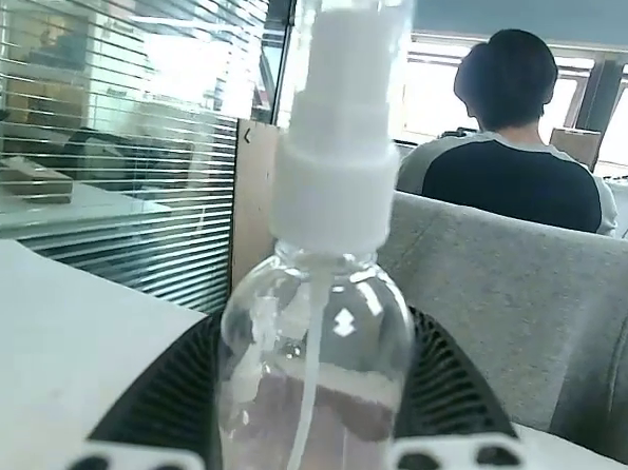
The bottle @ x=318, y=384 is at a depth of 4.0in.
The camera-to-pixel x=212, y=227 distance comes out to 52.0in.
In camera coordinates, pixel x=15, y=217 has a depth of 35.1in.
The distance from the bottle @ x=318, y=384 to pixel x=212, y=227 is 49.3in.
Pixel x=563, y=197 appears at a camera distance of 32.9in.
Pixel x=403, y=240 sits 20.0in from the camera.
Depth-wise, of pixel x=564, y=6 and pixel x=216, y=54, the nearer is pixel x=216, y=54.
